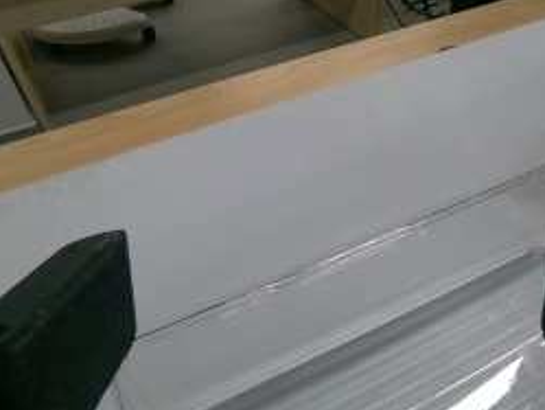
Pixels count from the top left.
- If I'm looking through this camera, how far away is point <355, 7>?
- 1.76 m
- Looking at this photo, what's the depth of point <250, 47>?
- 1.76 m
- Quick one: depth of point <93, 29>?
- 1.71 m
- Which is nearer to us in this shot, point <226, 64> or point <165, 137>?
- Point <165, 137>
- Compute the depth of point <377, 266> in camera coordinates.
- 0.29 m
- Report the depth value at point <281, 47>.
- 1.74 m
